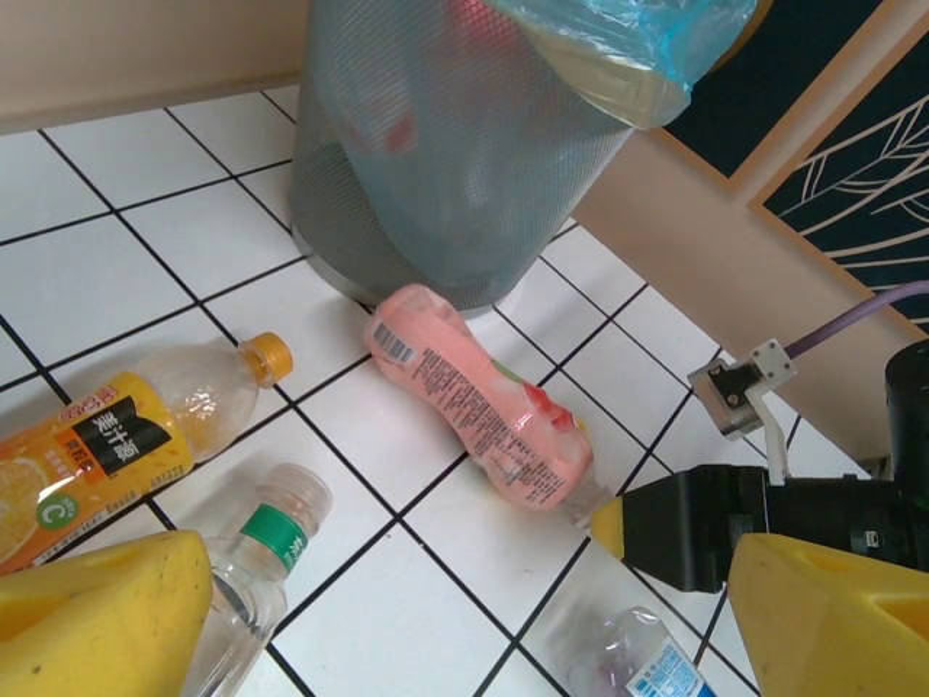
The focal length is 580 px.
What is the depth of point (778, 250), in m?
0.583
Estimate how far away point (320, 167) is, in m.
0.396
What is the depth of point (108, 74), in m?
0.484
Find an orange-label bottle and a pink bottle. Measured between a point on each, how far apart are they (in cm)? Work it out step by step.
Orange-label bottle: at (79, 465), depth ≈ 25.4 cm
Pink bottle: at (527, 442), depth ≈ 35.0 cm
Gap in the image plane ≈ 21.1 cm
Depth gap = 35.0 - 25.4 = 9.6 cm
Straight-line distance = √(gap in the image plane² + depth gap²) = √(21.1² + 9.6²) = 23.2 cm
